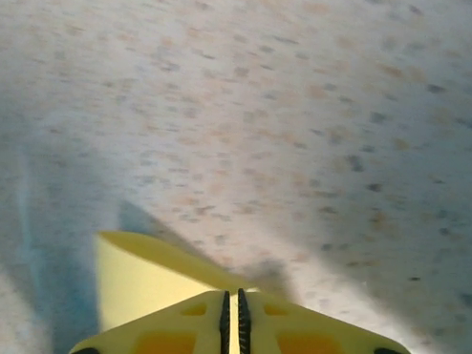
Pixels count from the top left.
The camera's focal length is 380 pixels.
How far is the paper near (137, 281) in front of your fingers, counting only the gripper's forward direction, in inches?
1.7 inches
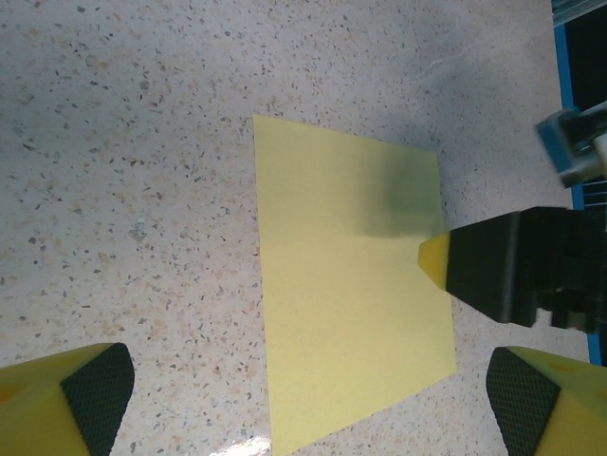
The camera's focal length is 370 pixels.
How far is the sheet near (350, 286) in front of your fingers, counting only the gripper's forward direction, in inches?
5.5 inches
